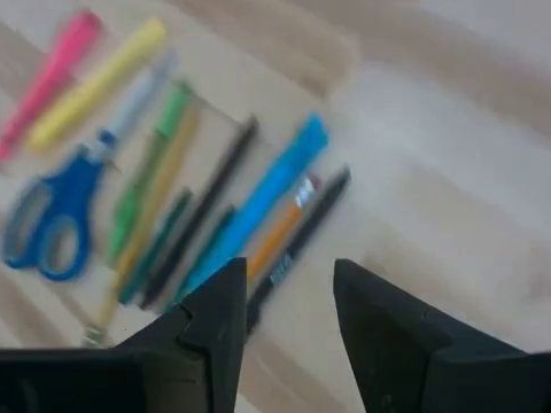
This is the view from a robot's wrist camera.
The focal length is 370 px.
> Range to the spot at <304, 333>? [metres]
Around 0.225 m.
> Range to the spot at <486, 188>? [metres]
Around 0.219 m.
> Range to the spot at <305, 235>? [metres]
Around 0.228 m.
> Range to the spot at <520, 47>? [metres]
Around 0.227 m.
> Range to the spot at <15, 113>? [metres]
Around 0.293 m.
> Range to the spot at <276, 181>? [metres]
Around 0.234 m.
